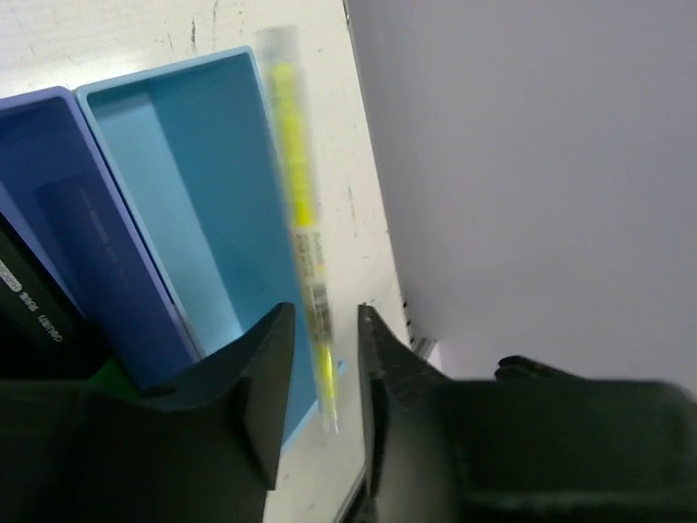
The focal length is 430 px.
Distance of the point at (x=328, y=280) from the lens?
1. 19 centimeters
2. 119 centimeters
3. 65 centimeters
4. 35 centimeters
4
what depth is the point at (x=584, y=239) at
1. 83 centimeters
2. 118 centimeters
3. 59 centimeters
4. 41 centimeters
4
Need depth of the point at (x=99, y=173) from the camera.
1. 6 centimeters
2. 24 centimeters
3. 47 centimeters
4. 12 centimeters
4
From the camera's point of view, is the point at (x=444, y=339) more than 20 centimeters away?
1. No
2. Yes
2
The point at (x=427, y=282): more than 28 centimeters from the lens or not?
1. Yes
2. No
1
Camera distance of the point at (x=183, y=82)?
1. 34 centimeters
2. 19 centimeters
2
